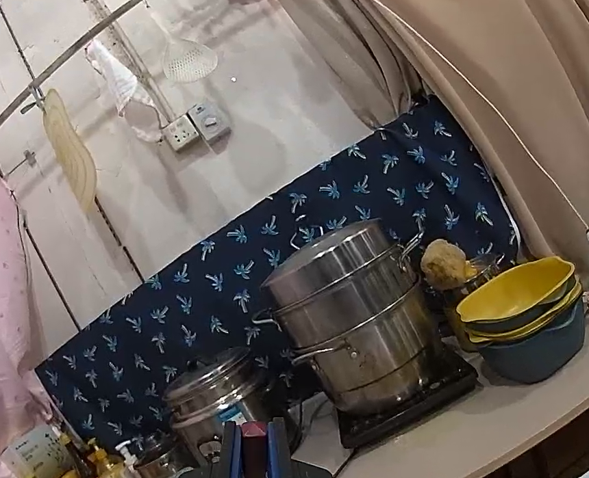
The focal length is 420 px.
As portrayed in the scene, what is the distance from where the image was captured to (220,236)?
1091 millimetres

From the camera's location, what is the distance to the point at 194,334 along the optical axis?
1.09 meters

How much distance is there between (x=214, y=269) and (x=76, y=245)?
0.51 m

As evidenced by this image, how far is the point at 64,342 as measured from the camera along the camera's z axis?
47.94 inches

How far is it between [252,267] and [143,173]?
0.47 metres

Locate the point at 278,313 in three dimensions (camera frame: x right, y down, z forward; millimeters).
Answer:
(-30, 140, 790)

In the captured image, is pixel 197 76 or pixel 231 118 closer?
pixel 197 76

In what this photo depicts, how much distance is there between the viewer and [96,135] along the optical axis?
124.3 cm

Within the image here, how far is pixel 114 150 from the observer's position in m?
1.24

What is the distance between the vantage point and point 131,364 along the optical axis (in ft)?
3.63

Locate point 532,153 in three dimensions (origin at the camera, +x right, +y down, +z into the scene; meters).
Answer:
(0.571, -0.233, 0.903)

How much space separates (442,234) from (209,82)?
80.4cm

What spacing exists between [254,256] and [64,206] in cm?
67.7

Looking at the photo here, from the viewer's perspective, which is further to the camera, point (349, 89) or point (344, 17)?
point (349, 89)

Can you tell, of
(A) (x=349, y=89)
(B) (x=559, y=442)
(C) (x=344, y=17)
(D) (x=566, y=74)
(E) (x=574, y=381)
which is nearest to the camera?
(E) (x=574, y=381)

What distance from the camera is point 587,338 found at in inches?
24.20

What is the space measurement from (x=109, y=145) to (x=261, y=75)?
0.52 metres

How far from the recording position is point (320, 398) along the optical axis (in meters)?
1.09

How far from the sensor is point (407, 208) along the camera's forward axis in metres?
1.07

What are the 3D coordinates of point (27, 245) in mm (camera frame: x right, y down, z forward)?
(-893, -19, 1235)

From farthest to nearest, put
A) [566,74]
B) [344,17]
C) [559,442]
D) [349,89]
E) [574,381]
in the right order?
[349,89]
[344,17]
[566,74]
[559,442]
[574,381]

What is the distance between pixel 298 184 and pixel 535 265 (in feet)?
1.99

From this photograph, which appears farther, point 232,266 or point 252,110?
point 252,110
